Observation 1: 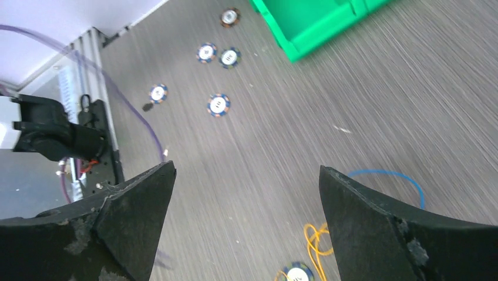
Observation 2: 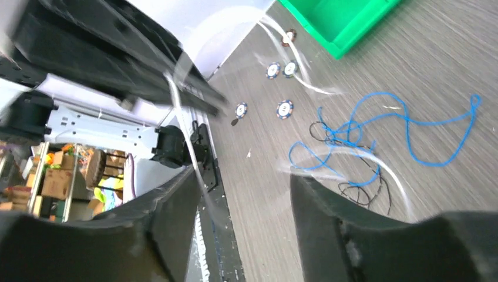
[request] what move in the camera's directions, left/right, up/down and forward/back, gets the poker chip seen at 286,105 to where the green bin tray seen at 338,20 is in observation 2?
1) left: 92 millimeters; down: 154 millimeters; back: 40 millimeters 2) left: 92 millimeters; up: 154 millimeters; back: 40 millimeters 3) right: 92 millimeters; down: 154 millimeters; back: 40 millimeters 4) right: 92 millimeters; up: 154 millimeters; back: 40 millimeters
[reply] 4) right: 92 millimeters; up: 154 millimeters; back: 40 millimeters
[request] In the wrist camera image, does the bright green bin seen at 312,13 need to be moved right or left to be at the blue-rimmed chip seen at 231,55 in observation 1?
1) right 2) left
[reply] 2) left
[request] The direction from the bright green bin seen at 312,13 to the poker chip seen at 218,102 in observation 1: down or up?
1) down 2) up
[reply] 1) down
